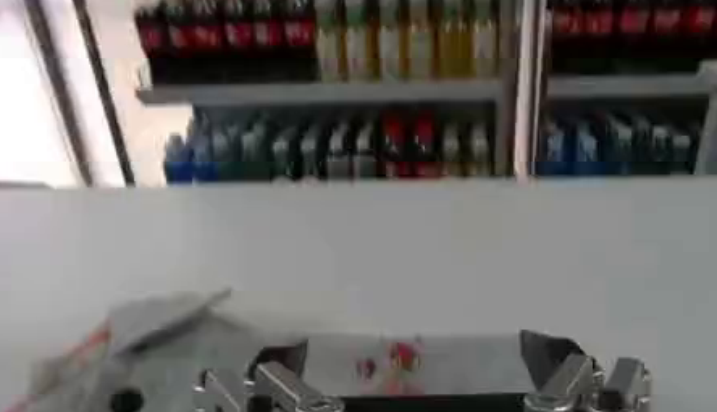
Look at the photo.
From where the picture was taken, pixel (285, 63) is about 1282 mm away.
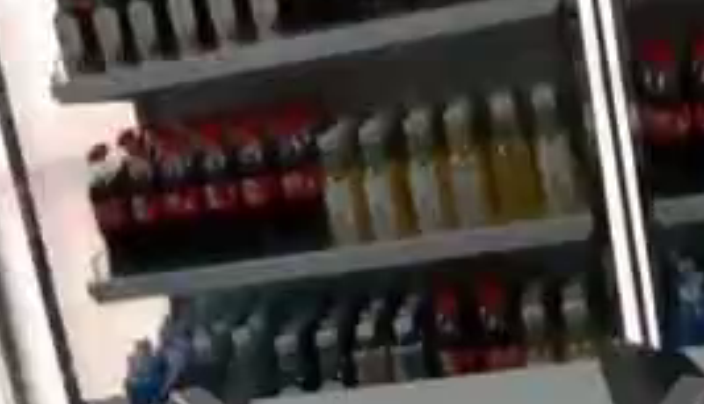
From where the picture was taken, pixel (262, 262) is about 1480 mm away.
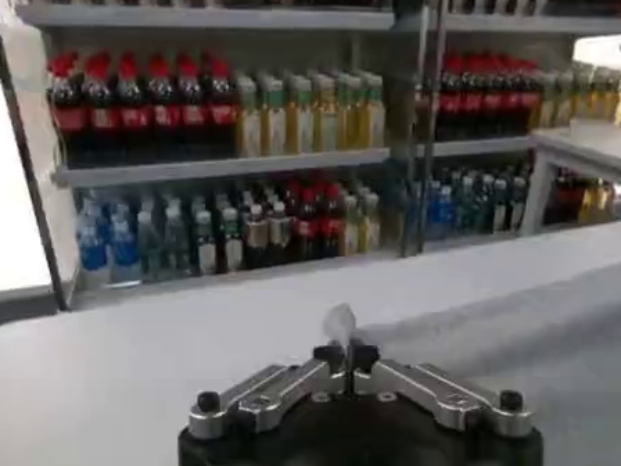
From where the picture was taken, pixel (549, 217) is about 1619 mm away.
